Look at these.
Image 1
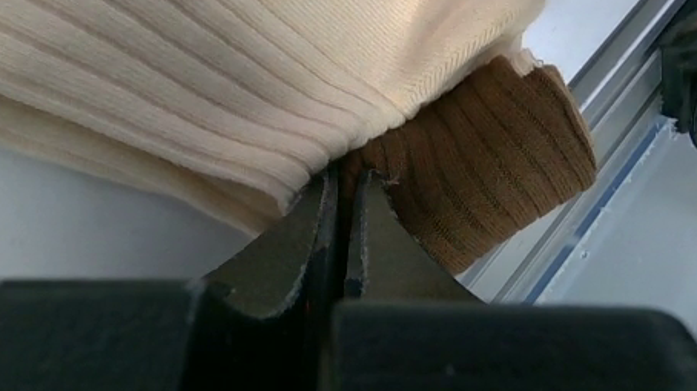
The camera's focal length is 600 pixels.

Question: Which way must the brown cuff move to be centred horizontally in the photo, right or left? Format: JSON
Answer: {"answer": "left"}

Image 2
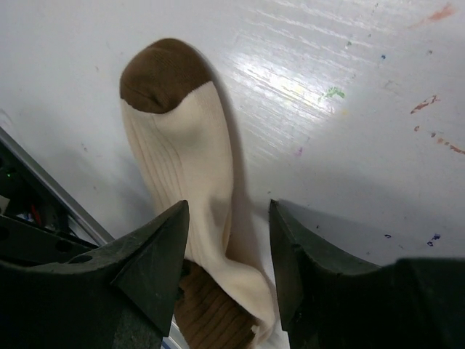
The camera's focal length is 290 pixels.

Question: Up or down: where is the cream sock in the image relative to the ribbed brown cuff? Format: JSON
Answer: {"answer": "up"}

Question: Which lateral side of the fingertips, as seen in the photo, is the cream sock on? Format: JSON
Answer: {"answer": "left"}

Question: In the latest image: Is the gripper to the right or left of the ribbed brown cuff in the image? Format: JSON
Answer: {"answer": "right"}

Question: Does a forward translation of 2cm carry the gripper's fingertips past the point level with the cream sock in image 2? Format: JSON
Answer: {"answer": false}

